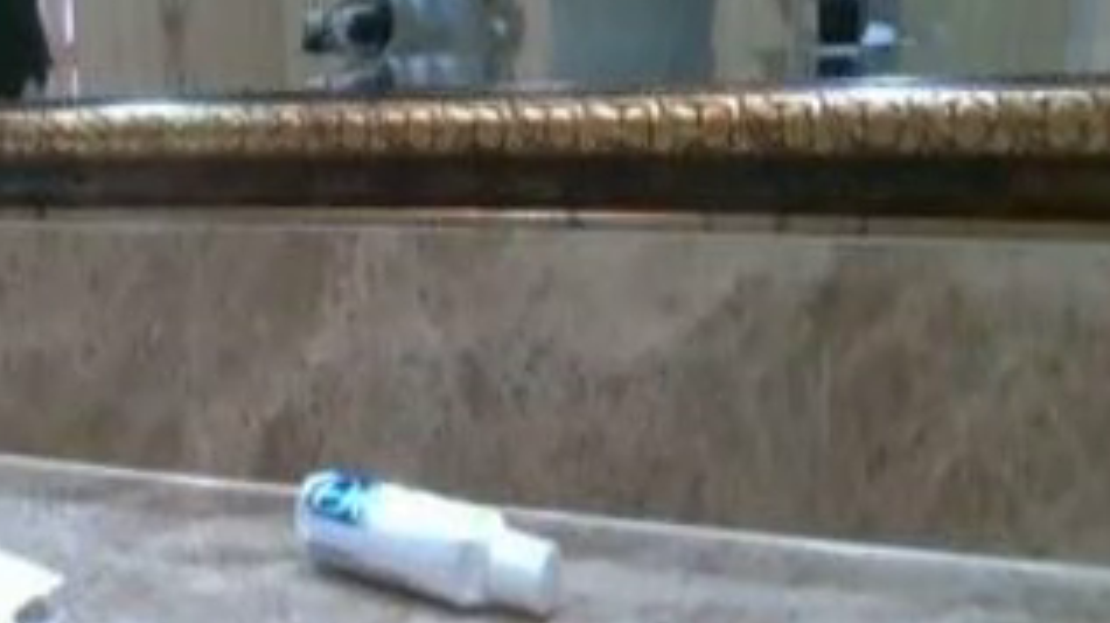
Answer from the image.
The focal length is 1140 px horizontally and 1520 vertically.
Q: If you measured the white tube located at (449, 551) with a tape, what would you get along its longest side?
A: 13.4 centimetres
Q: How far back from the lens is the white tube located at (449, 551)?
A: 52.5 centimetres
